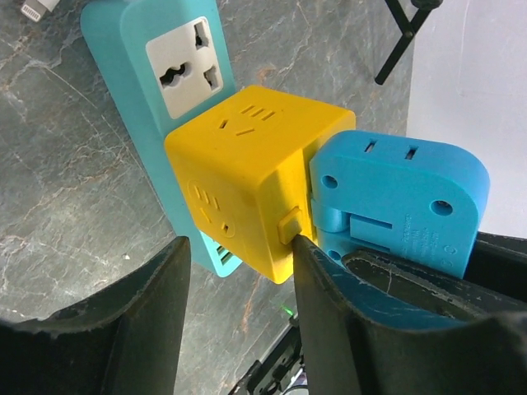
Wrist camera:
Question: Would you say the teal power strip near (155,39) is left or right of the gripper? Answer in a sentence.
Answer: The lateral correction needed for the teal power strip near (155,39) is to the left.

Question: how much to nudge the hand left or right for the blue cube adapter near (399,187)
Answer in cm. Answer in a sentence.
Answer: Seen from the wrist camera, the blue cube adapter near (399,187) is offset from the fingertips by 5.0 centimeters right.

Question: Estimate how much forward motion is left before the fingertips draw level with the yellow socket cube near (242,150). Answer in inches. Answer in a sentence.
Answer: The forward offset of the yellow socket cube near (242,150) from the gripper's fingertips along the gripper's pointing direction is 0.7 inches.

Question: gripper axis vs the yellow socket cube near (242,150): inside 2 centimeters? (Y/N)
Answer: N.

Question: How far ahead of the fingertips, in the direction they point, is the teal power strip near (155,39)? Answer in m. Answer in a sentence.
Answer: Projected onto the approach axis, the distance from the fingertips to the teal power strip near (155,39) comes to 0.055 meters.

